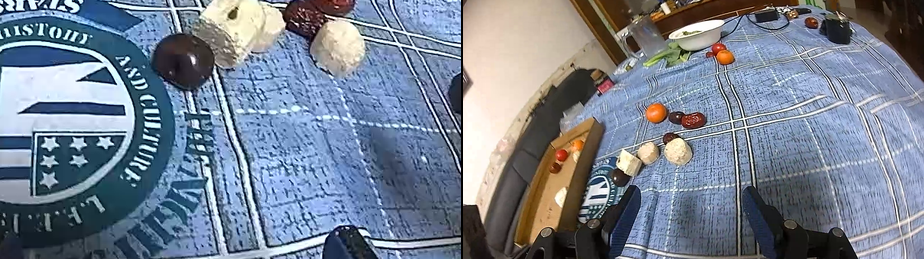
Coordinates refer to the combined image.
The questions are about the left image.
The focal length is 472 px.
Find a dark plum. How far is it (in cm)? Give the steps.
Pixel: (184, 60)
Edges: (162, 39), (205, 82)
Span in the image = √((205 - 162)² + (82 - 39)²) = 61 px
Real span ≈ 2.7 cm
Distance from the camera = focal length · real span / span in the image = 472 · 2.7 / 61 = 20.9 cm
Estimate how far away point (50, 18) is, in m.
0.229
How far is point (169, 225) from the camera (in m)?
0.173
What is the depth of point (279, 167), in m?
0.196
